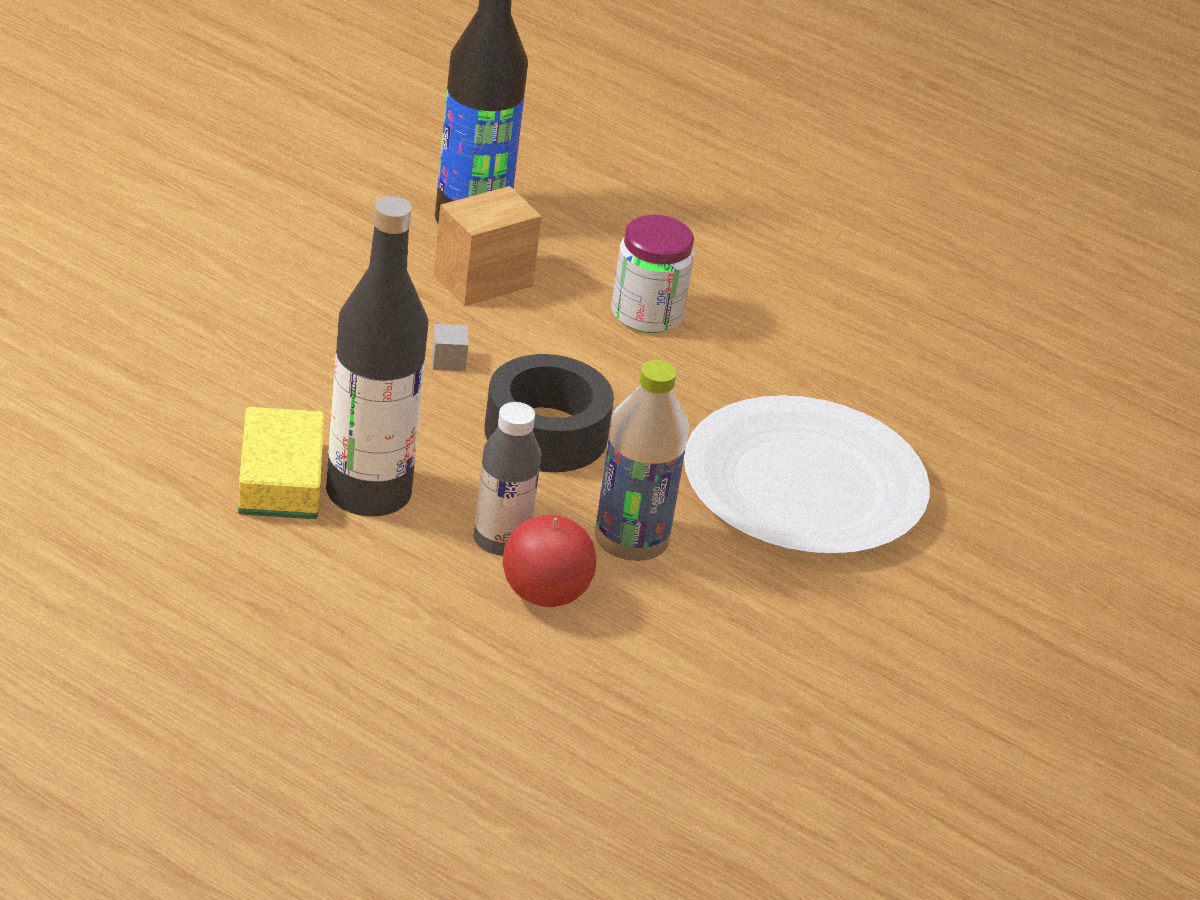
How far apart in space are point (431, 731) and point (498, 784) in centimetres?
7.7

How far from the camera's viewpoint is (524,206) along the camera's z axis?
275.6cm

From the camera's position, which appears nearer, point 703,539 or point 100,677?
point 100,677

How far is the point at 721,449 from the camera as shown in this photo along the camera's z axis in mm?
2612

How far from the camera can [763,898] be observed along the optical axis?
219.6 centimetres

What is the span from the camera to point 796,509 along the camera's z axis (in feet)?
8.421

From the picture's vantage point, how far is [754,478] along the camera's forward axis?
102.16 inches

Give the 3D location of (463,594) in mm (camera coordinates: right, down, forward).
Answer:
(-116, 123, 2430)

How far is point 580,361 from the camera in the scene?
2629mm

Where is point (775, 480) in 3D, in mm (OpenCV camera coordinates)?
(160, 28, 2596)

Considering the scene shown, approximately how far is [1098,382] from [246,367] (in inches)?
32.49

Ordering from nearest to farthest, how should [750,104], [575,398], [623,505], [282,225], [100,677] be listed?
[100,677] < [623,505] < [575,398] < [282,225] < [750,104]

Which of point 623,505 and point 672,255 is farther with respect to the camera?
point 672,255

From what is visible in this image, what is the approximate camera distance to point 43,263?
2732mm

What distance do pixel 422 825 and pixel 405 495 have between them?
386 millimetres

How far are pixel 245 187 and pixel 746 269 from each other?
511 mm

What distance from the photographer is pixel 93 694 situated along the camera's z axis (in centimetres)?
228.4
